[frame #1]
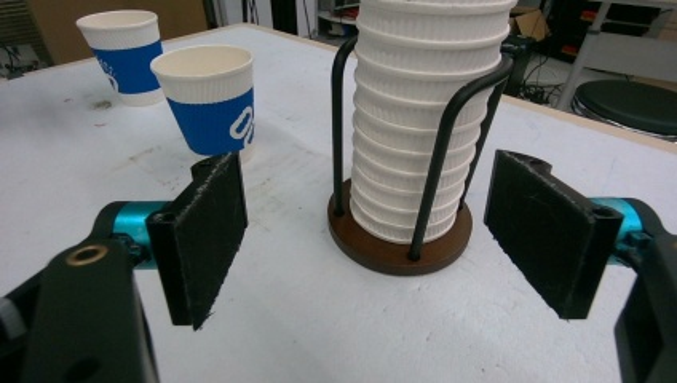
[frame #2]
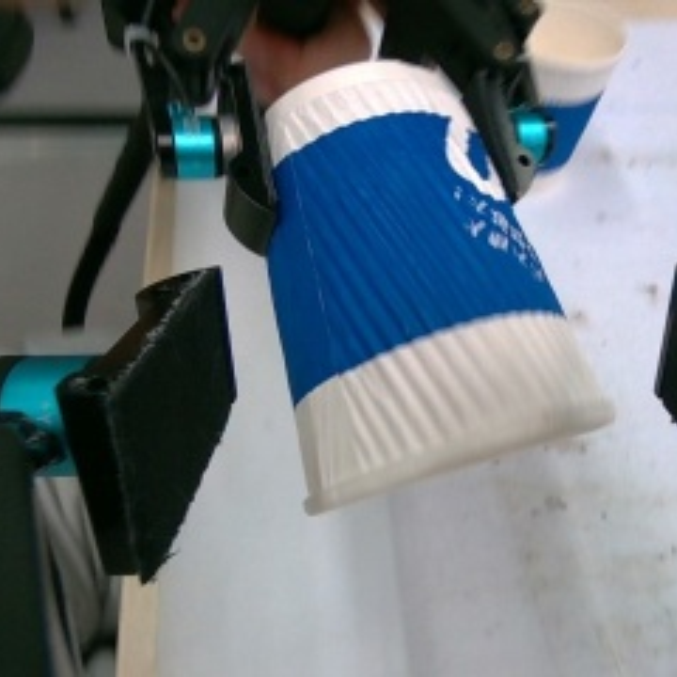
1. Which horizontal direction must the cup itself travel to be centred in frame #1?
Right
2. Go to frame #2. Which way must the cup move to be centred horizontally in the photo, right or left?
Left
